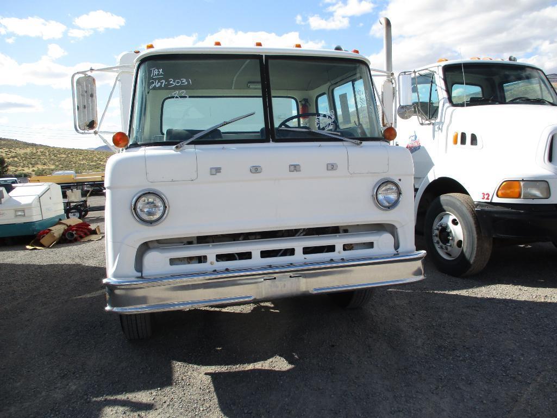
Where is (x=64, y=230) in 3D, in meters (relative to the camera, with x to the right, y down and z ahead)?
(-4.70, 0.48, 9.41)

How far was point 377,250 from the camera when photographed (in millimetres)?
3225

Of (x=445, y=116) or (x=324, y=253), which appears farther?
(x=445, y=116)

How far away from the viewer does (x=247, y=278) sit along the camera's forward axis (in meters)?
2.84

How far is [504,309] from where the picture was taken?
4.11 m

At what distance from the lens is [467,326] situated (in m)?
3.75

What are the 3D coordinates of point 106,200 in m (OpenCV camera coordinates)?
(-1.16, -0.05, 2.88)

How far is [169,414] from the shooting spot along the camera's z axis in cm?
270

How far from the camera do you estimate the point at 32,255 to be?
8.01 metres

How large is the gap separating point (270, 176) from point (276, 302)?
6.37 ft

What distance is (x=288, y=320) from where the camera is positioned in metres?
4.03

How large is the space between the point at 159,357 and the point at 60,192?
8874mm

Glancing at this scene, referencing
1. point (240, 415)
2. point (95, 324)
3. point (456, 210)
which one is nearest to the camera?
point (240, 415)

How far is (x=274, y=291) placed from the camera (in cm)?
291

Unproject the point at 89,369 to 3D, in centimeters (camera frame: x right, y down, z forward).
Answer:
(-145, 123, 328)

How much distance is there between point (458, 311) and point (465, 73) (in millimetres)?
3233

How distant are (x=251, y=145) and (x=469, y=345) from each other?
7.68 ft

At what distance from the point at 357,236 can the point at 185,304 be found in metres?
1.33

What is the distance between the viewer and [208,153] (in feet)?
9.71

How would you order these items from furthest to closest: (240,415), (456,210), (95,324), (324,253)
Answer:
(456,210)
(95,324)
(324,253)
(240,415)

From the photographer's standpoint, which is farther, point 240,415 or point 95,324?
point 95,324

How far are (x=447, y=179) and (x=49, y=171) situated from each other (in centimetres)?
4962

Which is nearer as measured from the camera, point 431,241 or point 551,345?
point 551,345
